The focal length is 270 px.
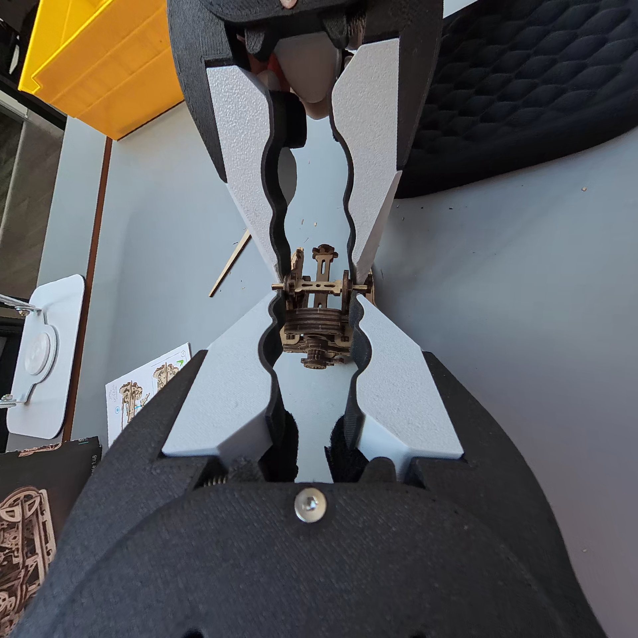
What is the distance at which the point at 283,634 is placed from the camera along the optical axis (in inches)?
1.46

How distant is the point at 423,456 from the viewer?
0.06m

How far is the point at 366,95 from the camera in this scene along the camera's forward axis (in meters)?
0.10

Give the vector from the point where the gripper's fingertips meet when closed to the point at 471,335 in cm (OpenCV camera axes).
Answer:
(9.6, 2.5, 1.5)

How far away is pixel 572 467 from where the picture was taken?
13.8 cm

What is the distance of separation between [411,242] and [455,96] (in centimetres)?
9.8

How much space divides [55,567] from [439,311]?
188mm

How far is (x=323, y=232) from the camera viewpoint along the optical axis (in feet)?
0.75

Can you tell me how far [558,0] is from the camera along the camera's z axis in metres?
0.16

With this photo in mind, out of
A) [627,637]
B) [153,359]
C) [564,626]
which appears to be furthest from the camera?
[153,359]

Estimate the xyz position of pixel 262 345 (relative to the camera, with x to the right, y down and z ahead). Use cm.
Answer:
(-2.0, 1.0, 9.6)

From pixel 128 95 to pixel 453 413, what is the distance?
49.8 cm

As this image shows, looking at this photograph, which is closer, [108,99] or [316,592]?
[316,592]

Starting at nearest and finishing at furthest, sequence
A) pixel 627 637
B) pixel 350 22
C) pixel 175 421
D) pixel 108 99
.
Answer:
pixel 175 421, pixel 350 22, pixel 627 637, pixel 108 99

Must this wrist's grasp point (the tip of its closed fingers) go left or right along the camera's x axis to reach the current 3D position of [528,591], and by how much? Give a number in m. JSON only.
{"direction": "right", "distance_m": 0.032}

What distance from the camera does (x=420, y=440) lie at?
6.5 centimetres

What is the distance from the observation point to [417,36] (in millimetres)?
90

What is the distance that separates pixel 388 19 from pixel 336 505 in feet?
0.46

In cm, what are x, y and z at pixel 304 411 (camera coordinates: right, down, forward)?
(-1.1, 7.1, 20.6)

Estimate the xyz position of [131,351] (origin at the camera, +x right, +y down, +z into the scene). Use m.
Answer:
(-0.218, 0.037, 0.311)

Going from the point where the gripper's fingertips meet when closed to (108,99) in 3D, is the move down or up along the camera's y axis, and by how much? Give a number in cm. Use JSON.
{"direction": "up", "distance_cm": 26.9}

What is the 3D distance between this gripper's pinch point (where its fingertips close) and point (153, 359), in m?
0.24

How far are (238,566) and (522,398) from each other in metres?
0.17

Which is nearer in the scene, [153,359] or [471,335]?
[471,335]

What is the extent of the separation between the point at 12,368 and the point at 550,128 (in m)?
1.53

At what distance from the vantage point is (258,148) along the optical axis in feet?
0.38

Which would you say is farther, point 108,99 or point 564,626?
point 108,99
